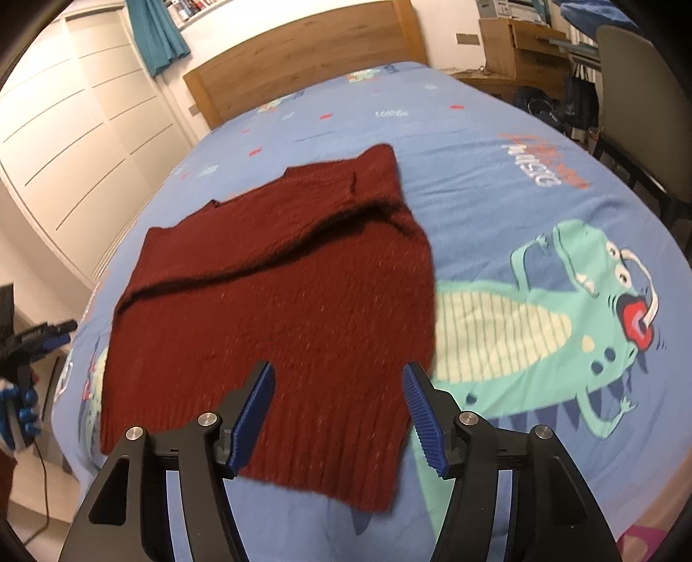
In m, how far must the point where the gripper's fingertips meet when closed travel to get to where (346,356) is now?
0.073

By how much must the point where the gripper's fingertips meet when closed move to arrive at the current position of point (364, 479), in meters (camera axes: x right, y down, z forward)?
(0.013, 0.082, 0.013)

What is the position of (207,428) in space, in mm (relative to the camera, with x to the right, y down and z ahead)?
(-41, 41, 67)

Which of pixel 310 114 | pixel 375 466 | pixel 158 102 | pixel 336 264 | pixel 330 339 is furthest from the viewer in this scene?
pixel 158 102

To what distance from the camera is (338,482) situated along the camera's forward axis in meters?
0.150

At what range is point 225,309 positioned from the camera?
0.893ft

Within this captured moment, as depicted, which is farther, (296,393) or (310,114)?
(310,114)

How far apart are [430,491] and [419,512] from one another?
1.8 centimetres

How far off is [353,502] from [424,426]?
0.367ft

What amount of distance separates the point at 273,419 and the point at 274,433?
0.012 m

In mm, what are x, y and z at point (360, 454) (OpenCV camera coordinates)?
(11, 104, 153)

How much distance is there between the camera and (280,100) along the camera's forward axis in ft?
4.072

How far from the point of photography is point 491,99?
53.4 cm

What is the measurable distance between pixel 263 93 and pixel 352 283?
1.819 meters

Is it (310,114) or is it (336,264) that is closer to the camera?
(336,264)

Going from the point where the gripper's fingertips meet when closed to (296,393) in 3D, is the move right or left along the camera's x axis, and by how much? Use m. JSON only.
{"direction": "left", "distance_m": 0.036}

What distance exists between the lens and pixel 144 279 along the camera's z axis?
0.378 metres

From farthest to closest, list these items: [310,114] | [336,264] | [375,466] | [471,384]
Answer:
[310,114], [336,264], [471,384], [375,466]

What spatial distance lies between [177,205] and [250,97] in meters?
1.330

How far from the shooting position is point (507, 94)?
101.9 cm

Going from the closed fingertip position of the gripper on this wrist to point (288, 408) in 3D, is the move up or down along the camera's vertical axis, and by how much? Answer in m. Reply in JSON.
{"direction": "down", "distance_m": 0.050}

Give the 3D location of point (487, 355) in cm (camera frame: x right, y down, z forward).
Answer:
(10.9, 4.6, 17.8)

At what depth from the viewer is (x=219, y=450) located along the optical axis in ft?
0.207

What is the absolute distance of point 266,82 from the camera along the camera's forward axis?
130.0 centimetres

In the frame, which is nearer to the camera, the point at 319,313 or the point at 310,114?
the point at 319,313

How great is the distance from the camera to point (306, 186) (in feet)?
1.184

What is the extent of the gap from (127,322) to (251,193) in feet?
1.000
